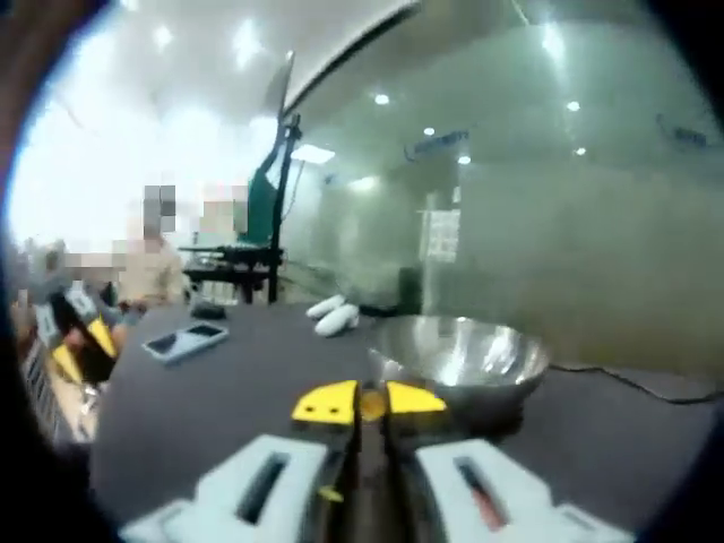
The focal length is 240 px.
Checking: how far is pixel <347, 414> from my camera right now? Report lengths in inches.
3.0 inches
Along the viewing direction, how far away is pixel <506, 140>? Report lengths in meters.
0.465 meters
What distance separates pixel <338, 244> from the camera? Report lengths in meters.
1.050 meters
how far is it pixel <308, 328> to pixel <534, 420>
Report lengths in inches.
18.1 inches
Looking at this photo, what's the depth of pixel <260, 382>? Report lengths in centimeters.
25.9 centimeters
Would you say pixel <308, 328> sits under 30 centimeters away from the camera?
No
